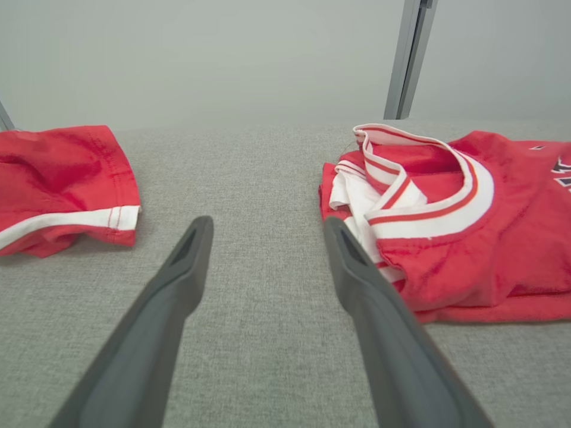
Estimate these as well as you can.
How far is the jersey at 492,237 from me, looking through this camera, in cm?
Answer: 15.7cm
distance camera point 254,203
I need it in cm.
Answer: 24.5cm
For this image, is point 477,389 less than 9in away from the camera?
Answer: yes
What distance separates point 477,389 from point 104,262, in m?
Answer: 0.234m
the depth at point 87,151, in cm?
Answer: 24.8cm
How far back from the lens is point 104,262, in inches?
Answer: 8.0in
